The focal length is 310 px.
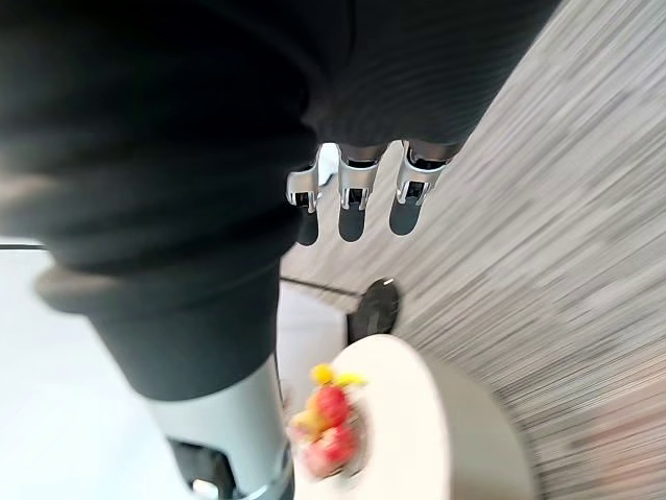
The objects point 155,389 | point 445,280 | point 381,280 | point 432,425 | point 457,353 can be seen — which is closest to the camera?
point 155,389

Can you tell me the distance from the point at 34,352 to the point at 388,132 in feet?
3.865

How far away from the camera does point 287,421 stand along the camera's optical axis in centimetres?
104.2

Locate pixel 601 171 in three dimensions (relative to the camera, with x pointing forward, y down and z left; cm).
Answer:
(77.6, -18.7, -64.3)

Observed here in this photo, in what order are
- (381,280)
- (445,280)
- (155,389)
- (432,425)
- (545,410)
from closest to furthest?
(155,389) < (432,425) < (545,410) < (445,280) < (381,280)

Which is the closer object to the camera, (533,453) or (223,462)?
(223,462)

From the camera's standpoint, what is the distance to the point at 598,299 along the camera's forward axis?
660mm

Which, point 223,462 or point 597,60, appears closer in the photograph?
point 223,462

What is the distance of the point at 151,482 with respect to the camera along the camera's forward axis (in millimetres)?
774

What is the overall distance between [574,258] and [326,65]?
889 mm

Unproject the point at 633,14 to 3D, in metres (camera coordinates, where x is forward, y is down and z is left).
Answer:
(0.879, -0.653, -0.829)

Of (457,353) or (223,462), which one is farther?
(457,353)

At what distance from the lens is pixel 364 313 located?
1.452m

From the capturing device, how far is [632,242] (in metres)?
0.651

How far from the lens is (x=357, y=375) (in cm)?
82.2

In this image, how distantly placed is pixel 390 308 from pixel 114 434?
3.220ft

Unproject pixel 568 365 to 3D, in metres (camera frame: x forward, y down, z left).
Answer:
(0.654, 0.240, -0.485)

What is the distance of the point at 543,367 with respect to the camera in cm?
69.4

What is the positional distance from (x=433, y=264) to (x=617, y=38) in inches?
32.61

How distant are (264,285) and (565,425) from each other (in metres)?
0.792

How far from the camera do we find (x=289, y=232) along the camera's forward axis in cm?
6.3

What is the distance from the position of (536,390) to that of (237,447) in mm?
815

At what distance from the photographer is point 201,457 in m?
0.066
